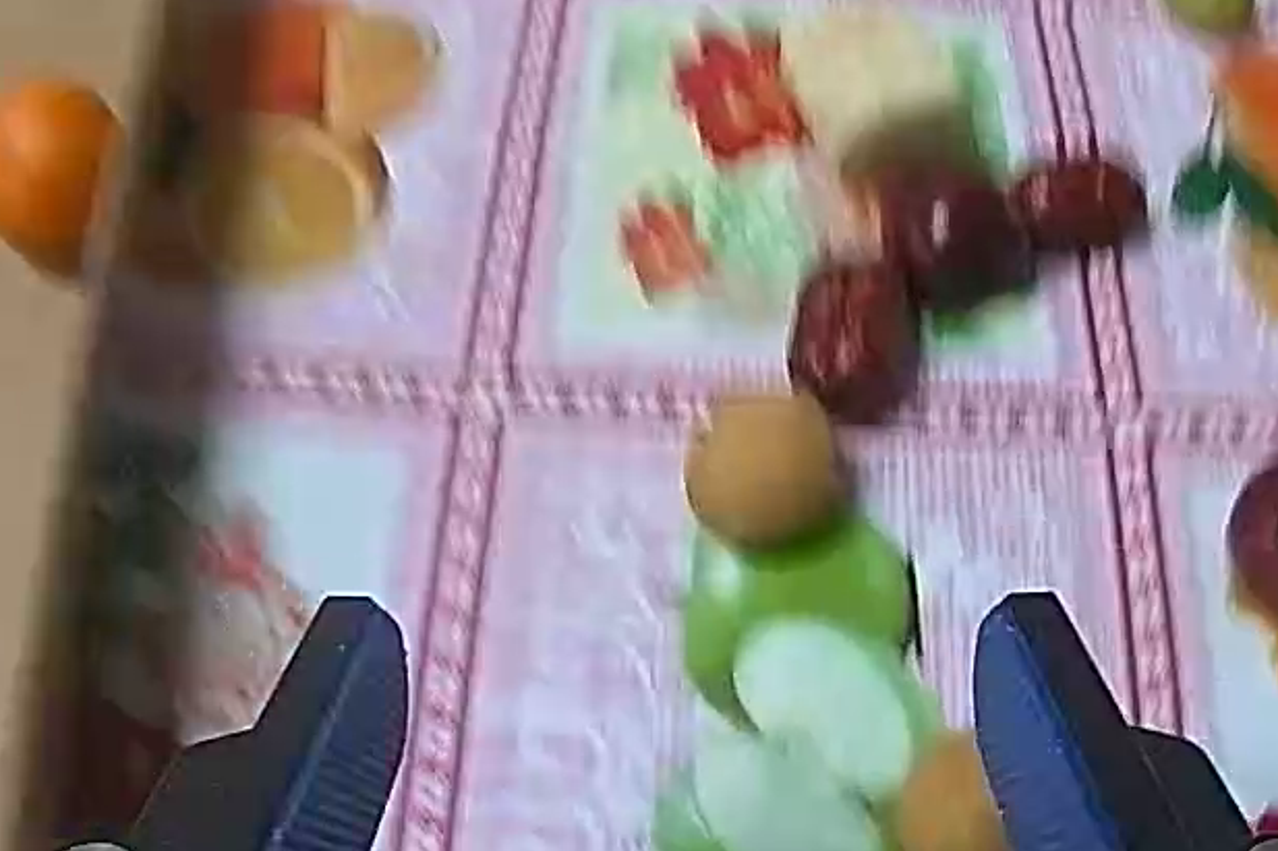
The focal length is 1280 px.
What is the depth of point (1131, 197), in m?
0.253
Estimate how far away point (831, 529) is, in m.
0.225
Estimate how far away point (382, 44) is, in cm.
29.0
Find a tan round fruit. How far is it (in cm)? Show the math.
Location: (767, 462)
Endpoints: (684, 476), (843, 467)
Apparent size = √((843 − 684)² + (476 − 467)²) = 159 px
Real size ≈ 2.7 cm
Depth = focal length × real size / apparent size = 1280 × 2.7 / 159 = 21.7 cm
